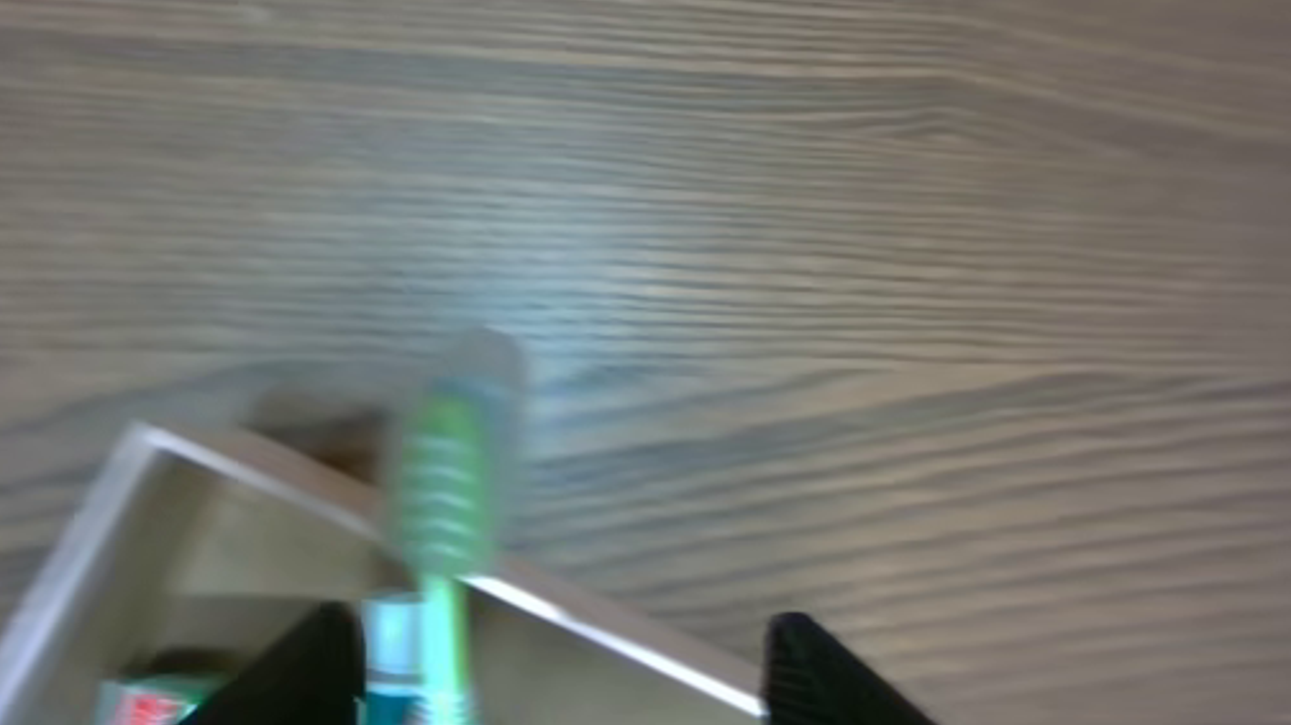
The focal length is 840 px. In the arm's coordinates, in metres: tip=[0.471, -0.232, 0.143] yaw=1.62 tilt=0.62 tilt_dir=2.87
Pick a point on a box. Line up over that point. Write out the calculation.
Box: at (221, 536)
Where the gripper would land: (448, 532)
Gap right in the picture ≈ -0.062 m
Gap up in the picture ≈ -0.001 m
Picture right, in the arm's axes = (cos(yaw), sin(yaw)) = (cos(1.62), sin(1.62)) = (-0.049, 0.999)
Picture up, in the arm's axes = (-sin(yaw), cos(yaw)) = (-0.999, -0.049)
Move = gap right * picture right + gap up * picture up = -0.062 * (-0.049, 0.999) + (-0.001) * (-0.999, -0.049) = (0.004, -0.062) m
Target = tip + move = (0.471, -0.232) + (0.004, -0.062) = (0.475, -0.294) m
Distance to move = sqrt(0.004^2 + (-0.062)^2) = 0.062 m
Lined up before the move (within 0.02 m)? 0.062 >= 0.02, so no
